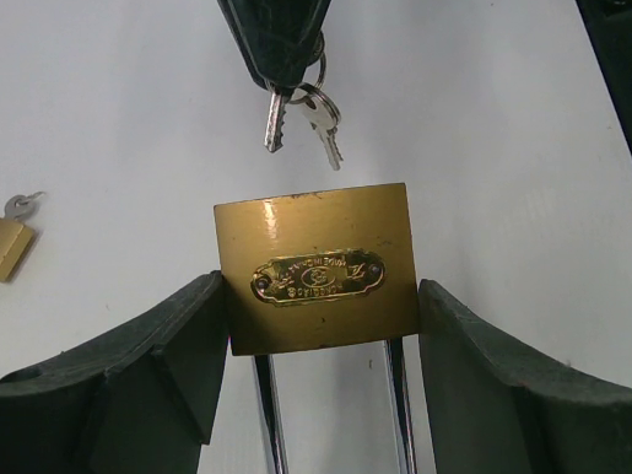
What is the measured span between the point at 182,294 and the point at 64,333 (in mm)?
209

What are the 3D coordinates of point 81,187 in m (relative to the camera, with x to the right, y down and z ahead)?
(-0.165, -0.035, 0.345)

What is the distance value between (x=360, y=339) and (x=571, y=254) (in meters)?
0.148

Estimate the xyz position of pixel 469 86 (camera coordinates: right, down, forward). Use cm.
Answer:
(9.5, -9.3, 29.0)

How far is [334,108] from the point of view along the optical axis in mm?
163

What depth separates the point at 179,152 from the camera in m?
0.333

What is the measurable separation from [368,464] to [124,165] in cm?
25.4

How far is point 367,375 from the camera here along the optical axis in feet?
0.766

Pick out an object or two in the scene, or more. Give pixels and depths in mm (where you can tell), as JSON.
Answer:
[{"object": "key ring", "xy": [308, 92]}, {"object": "larger padlock", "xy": [316, 265], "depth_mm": 136}]

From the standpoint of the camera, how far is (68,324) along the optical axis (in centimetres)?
29.6

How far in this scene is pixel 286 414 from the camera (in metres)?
0.236

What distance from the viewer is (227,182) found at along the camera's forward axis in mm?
310

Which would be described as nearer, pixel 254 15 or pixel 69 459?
pixel 69 459

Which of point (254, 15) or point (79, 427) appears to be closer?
point (79, 427)

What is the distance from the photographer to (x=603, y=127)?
25.4 centimetres

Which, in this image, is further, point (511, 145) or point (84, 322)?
point (84, 322)

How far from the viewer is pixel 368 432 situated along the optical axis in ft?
0.728

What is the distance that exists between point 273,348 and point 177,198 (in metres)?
0.202
